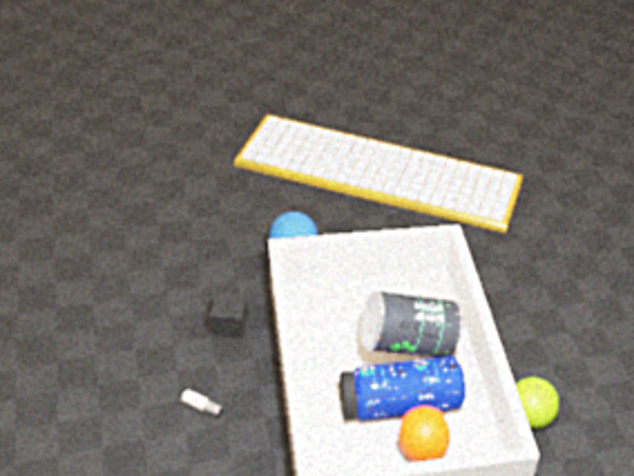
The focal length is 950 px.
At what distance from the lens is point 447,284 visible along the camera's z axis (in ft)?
4.348

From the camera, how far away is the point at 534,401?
3.662ft

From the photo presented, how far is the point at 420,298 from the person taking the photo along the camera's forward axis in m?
1.161

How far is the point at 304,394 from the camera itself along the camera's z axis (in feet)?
3.894

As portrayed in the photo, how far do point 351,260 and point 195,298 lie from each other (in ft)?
0.705

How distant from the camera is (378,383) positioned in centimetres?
112.0

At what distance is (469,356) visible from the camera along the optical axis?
4.037 ft

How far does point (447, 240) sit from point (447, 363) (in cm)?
22.4

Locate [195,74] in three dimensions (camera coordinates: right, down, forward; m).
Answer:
(-0.210, -0.286, 1.702)

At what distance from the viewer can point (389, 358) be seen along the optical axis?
122.8 centimetres

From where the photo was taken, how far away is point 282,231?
4.337 ft

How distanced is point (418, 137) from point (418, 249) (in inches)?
12.83

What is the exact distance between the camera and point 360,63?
174.2 centimetres

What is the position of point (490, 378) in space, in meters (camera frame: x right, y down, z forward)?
(0.213, 0.174, 1.164)

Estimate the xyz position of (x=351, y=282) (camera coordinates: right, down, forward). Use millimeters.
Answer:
(49, 62, 1328)
